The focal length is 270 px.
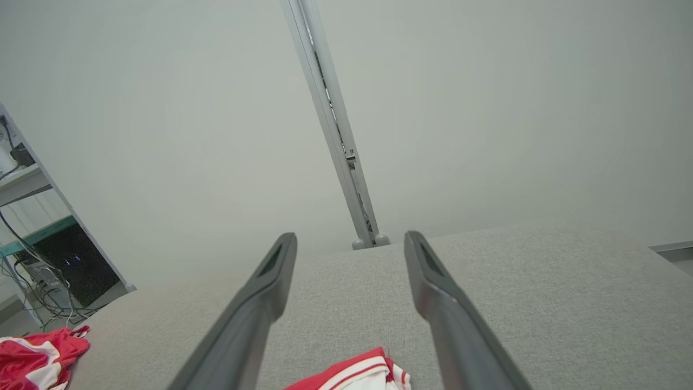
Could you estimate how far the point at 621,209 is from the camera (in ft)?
2.080

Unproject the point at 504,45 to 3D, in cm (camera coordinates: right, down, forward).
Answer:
(34.4, -31.3, 55.2)

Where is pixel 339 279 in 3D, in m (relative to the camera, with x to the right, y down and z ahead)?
(-0.005, 0.134, 0.413)

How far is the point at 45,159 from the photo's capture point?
86.9 centimetres

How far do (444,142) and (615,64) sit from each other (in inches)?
14.69

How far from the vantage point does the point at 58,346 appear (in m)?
0.436

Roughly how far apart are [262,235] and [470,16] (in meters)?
0.790

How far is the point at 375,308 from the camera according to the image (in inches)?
13.12

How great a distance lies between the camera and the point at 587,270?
0.986ft

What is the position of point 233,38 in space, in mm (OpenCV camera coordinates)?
(-263, -373, 636)

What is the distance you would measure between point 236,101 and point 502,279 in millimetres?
696

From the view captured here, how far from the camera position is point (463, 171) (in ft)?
2.224

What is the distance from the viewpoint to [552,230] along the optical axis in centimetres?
39.6

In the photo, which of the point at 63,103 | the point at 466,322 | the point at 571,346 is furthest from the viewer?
the point at 63,103

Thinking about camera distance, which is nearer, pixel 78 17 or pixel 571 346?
pixel 571 346

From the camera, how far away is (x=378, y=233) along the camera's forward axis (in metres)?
0.799

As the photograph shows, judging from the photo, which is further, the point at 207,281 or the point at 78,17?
the point at 78,17

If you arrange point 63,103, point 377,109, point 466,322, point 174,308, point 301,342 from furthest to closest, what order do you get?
point 63,103 → point 377,109 → point 174,308 → point 301,342 → point 466,322

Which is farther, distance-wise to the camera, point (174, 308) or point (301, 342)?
point (174, 308)

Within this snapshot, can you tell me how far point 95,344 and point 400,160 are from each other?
28.67 inches

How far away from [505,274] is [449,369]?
0.327 meters

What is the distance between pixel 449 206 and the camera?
72.2cm

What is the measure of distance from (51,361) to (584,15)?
1163 mm
